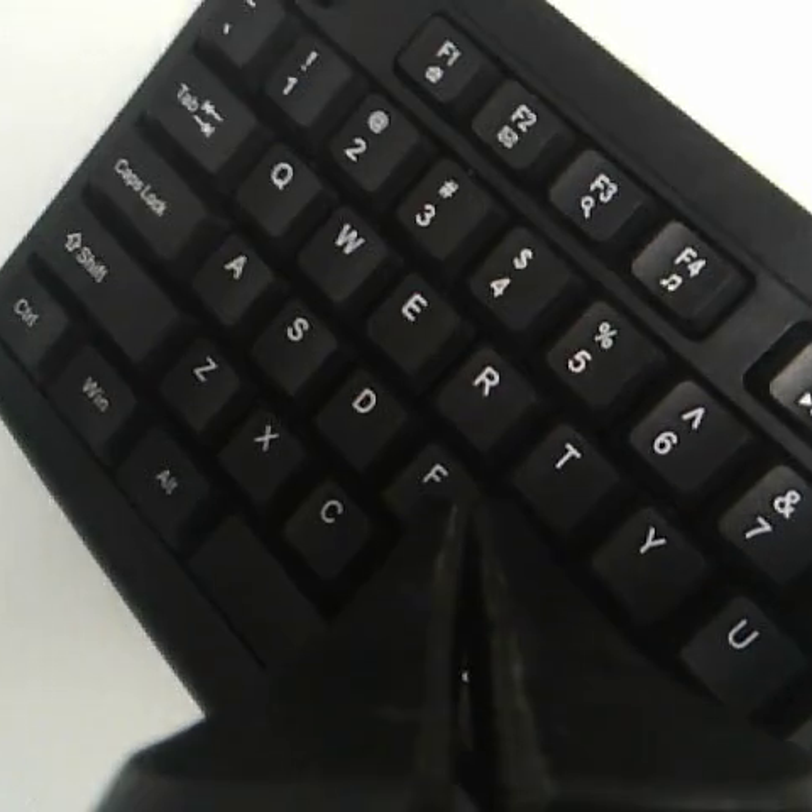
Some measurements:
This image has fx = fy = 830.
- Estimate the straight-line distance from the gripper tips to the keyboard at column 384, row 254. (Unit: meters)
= 0.07
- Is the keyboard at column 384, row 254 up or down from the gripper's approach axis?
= up
